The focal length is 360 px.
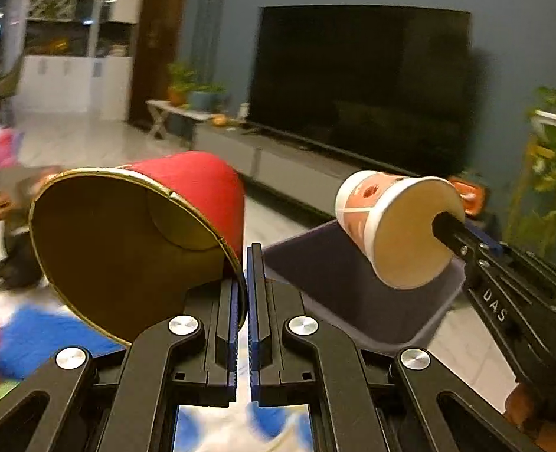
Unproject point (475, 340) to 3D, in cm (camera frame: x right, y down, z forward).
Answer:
(80.0, 49.1, 125.4)

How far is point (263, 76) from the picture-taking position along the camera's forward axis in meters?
2.259

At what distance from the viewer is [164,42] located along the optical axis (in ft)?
11.144

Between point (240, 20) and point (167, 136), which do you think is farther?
point (167, 136)

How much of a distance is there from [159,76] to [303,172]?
8.480 ft

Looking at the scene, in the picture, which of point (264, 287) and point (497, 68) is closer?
point (264, 287)

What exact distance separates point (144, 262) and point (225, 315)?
0.071 m

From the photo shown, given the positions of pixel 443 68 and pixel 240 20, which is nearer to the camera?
pixel 443 68

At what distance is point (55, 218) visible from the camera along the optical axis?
112 mm

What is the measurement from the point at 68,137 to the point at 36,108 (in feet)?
5.160

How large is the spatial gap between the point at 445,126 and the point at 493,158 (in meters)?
0.303

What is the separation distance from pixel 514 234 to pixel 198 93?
235.9cm

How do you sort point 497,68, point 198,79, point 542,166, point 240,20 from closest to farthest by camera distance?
point 542,166 < point 497,68 < point 240,20 < point 198,79

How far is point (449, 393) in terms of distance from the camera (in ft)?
0.211

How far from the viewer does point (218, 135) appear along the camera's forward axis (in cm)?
232.0

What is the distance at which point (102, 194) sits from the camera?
13.1 centimetres

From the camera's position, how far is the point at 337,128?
1.960m

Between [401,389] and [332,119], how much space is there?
6.649 ft

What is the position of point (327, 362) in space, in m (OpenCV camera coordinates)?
(0.011, 0.030, 0.074)

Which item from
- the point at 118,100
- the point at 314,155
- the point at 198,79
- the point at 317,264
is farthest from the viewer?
the point at 118,100

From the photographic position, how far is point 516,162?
1425 millimetres

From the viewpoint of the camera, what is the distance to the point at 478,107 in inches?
59.13

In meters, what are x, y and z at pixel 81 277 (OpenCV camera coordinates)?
(-0.074, 0.022, 0.123)
